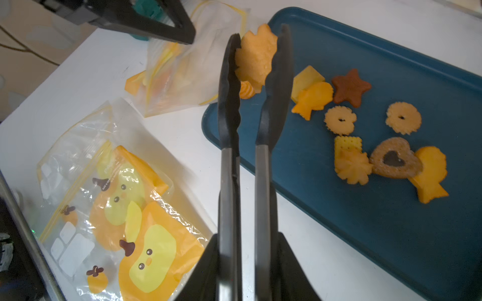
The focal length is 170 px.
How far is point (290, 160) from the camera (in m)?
0.242
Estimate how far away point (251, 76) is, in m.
0.124
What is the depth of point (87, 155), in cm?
25.3
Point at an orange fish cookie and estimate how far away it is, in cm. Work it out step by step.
Position in the image: (315, 97)
Edges: (296, 112), (330, 85)
Apparent span = sqrt((330 - 296)^2 + (112 - 85)^2) = 43 px
True span ≈ 6.2 cm
Distance = focal length * true span / apparent span = 170 * 6.2 / 43 = 24.5 cm
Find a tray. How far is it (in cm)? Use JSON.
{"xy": [422, 240], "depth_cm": 19.8}
